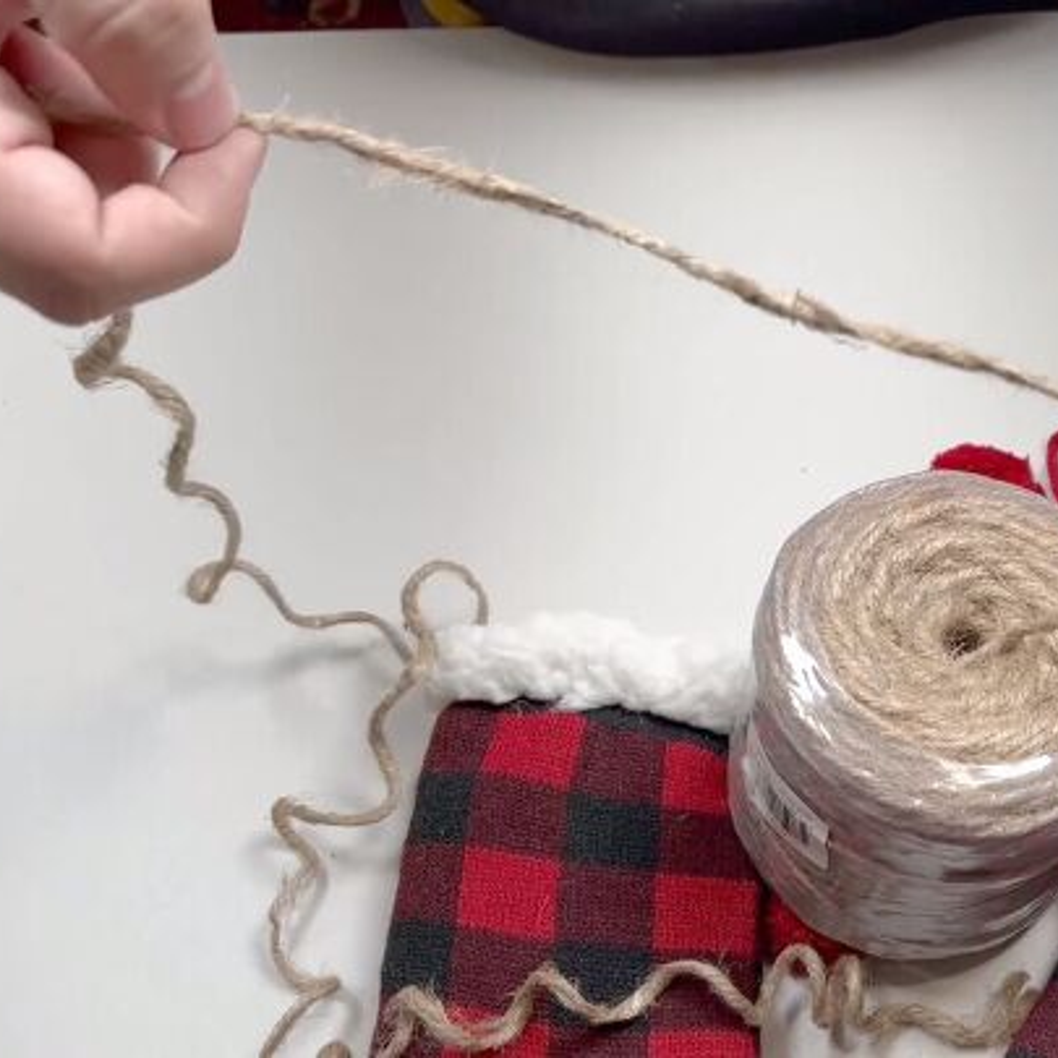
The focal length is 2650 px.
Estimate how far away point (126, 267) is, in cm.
58.0
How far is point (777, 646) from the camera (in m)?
0.695
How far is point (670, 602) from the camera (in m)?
0.834
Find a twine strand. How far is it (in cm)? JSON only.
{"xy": [962, 353], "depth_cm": 63.4}
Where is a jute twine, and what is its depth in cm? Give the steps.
Pixel: (941, 714)
Edge pixels: (863, 949), (1009, 489)
Span in the image = sqrt((1009 - 863)^2 + (949 - 489)^2) = 483 px
Actual span: about 12.7 cm
Distance = focal length * actual span / span in the image = 2650 * 12.7 / 483 = 69.7 cm
